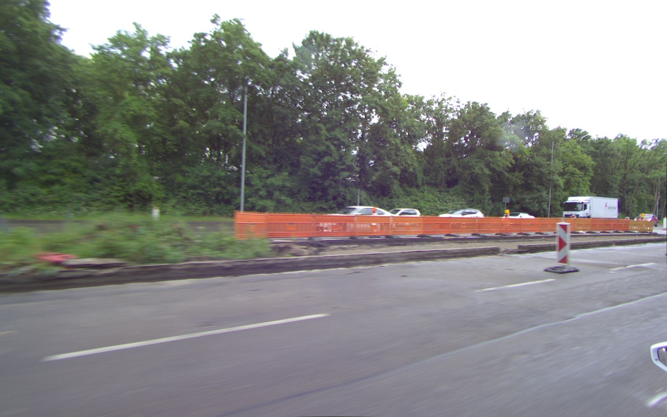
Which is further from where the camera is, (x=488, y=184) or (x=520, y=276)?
(x=488, y=184)

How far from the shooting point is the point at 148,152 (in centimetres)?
2988

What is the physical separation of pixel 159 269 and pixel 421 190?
34.3 m

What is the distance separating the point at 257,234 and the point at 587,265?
950 cm

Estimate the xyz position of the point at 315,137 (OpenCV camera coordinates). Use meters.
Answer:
(-1.76, -6.23, 30.05)

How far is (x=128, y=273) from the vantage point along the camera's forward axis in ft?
23.5

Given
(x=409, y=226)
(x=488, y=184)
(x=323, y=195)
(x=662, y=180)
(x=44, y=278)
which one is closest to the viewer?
(x=44, y=278)

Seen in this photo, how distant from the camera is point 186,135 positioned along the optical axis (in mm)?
28130

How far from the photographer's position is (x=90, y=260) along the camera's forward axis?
271 inches

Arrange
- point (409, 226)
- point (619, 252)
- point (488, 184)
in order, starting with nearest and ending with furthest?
point (619, 252) < point (409, 226) < point (488, 184)

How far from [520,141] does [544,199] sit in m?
7.78

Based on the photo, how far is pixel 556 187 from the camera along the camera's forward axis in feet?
154

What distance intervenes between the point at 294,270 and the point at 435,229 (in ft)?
39.9

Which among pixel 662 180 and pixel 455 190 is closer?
pixel 455 190

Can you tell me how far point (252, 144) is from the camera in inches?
1091

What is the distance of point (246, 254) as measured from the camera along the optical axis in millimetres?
8599

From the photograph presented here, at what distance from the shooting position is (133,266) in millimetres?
7158

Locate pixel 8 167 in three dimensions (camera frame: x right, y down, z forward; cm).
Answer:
(-2088, -265, 2177)

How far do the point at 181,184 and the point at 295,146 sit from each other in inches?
534

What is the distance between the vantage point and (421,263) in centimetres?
1001

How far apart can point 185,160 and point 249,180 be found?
18.3ft

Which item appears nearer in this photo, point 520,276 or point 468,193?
point 520,276

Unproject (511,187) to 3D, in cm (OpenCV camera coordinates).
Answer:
(2394, -314, 4669)
